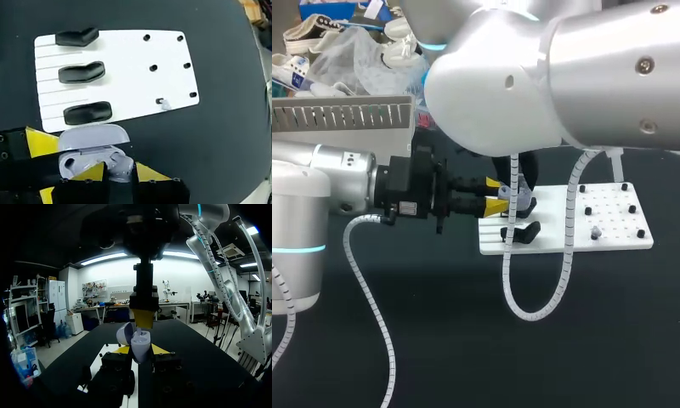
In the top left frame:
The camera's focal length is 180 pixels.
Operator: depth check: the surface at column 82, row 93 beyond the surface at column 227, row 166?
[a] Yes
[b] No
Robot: [b] No
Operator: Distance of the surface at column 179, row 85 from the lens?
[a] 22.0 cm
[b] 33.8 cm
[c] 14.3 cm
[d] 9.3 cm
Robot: [b] 33.8 cm
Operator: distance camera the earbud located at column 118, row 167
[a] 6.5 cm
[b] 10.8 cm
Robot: [b] 10.8 cm
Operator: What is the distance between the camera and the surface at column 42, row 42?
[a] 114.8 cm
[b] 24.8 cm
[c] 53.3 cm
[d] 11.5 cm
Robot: [b] 24.8 cm
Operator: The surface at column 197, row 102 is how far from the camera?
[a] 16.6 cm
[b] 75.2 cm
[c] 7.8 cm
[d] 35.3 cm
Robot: [d] 35.3 cm
